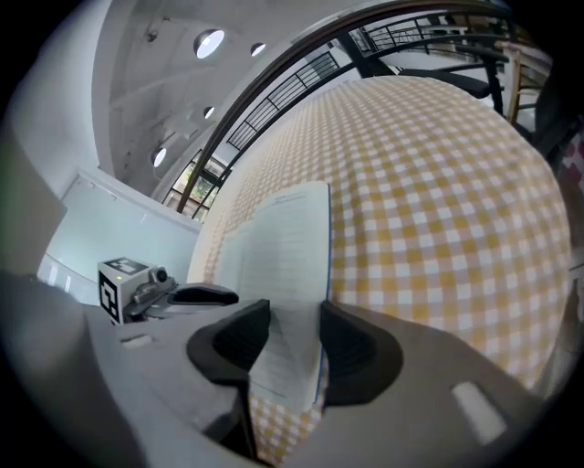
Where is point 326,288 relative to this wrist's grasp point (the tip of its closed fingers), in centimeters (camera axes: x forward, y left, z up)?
(0.8, -3.6, 0.4)

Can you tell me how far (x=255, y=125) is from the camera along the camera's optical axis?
578.4 centimetres

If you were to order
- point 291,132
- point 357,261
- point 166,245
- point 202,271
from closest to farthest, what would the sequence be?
point 357,261, point 291,132, point 202,271, point 166,245

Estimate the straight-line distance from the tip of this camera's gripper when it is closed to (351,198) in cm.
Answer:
11.5

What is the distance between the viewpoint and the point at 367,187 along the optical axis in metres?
0.126

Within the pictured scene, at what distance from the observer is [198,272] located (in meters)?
0.430

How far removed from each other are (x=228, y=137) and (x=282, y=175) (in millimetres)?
8645

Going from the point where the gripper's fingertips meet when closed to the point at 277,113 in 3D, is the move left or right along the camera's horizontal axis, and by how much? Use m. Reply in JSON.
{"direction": "left", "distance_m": 0.082}

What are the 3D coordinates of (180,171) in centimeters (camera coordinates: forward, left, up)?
(440.0, 461.3, 250.9)

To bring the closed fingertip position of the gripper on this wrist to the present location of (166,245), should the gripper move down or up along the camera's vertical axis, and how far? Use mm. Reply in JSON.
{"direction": "down", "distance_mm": 102}

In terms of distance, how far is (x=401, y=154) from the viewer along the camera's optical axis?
110 millimetres

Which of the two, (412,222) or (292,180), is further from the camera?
(292,180)

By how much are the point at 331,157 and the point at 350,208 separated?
9.8cm

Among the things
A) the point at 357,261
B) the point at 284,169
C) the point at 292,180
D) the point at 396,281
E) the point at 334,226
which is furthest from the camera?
the point at 284,169

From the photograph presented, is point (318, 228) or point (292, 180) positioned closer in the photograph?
point (318, 228)

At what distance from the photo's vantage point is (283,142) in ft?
1.134

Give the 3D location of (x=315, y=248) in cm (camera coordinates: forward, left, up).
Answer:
(13.9, -2.3, -1.6)

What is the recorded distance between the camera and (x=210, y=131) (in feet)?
17.787

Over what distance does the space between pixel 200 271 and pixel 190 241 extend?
152.1cm

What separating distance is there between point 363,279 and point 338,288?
0.022m

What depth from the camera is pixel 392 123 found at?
0.421 ft

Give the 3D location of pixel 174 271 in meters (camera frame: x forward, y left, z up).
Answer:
(1.331, 1.439, -0.477)

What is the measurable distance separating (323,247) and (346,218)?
0.037 m

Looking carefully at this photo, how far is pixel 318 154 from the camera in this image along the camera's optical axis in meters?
0.205

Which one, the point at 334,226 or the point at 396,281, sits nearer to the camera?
the point at 396,281

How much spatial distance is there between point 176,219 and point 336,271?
6.602 ft

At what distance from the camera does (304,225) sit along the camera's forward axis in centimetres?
16.0
